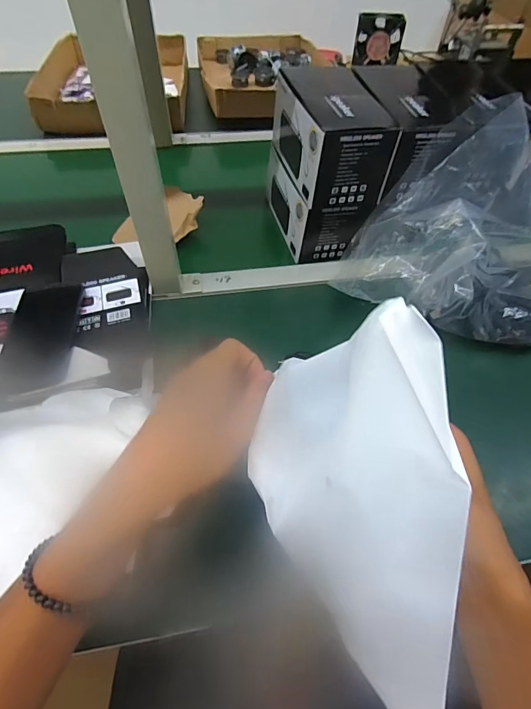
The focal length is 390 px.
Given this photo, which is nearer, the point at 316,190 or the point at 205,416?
the point at 205,416

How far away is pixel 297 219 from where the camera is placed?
58.6 cm

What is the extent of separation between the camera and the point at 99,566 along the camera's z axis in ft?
0.765

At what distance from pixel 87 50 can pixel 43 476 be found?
0.392 meters

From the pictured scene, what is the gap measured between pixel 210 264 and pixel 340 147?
1.022 feet

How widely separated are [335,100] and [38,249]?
0.447 m

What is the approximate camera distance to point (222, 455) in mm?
283

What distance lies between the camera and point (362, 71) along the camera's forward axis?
2.078 ft

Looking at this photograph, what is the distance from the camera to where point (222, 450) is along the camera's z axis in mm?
284

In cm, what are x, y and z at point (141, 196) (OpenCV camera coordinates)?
(-14.0, -17.7, 43.8)

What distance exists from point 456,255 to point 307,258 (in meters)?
0.226

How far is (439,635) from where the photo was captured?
0.466 feet

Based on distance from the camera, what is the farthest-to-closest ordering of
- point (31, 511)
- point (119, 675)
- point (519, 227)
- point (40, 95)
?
1. point (40, 95)
2. point (519, 227)
3. point (119, 675)
4. point (31, 511)

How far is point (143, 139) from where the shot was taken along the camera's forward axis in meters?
0.396

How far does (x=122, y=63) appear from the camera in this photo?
34.4cm

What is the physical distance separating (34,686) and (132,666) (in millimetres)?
256

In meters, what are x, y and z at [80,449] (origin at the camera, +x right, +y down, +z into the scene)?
(-0.187, 0.097, 0.390)

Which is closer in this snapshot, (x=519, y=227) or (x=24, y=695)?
(x=24, y=695)

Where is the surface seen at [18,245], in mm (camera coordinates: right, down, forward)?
(-345, -152, 543)

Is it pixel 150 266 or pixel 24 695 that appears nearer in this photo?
pixel 24 695

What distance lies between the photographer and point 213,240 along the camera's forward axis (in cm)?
69.6

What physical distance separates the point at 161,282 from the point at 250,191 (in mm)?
297

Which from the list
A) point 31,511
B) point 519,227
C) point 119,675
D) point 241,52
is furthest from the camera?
point 241,52
